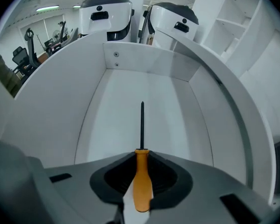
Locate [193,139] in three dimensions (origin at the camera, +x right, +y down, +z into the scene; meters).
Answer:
(0.117, 0.058, 0.139)

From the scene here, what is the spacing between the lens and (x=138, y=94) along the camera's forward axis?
176 millimetres

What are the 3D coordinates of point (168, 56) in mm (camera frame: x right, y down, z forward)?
(76, -154, 176)

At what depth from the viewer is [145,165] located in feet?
0.316

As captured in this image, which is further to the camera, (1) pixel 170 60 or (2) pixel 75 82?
(1) pixel 170 60

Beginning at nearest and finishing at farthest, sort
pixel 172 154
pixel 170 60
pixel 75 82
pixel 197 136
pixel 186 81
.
pixel 75 82
pixel 172 154
pixel 197 136
pixel 170 60
pixel 186 81

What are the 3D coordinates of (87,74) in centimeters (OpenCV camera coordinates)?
(-10.2, -7.5, 12.5)

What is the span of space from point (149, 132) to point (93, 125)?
10.5cm

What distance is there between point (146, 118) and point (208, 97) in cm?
18.0

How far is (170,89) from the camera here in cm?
19.9

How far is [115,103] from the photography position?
156mm

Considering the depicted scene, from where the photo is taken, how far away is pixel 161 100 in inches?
6.92

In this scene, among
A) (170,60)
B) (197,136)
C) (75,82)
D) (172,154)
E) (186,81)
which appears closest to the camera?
(75,82)

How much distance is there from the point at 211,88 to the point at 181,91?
0.083m

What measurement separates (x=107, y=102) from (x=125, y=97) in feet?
0.134

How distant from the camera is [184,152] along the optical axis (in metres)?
0.124

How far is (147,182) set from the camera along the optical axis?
0.302 feet

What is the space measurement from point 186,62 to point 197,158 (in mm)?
254

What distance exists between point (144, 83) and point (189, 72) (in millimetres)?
160

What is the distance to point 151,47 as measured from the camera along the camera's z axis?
0.526ft

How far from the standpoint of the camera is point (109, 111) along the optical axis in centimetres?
14.6

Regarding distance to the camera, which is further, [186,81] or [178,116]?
[186,81]
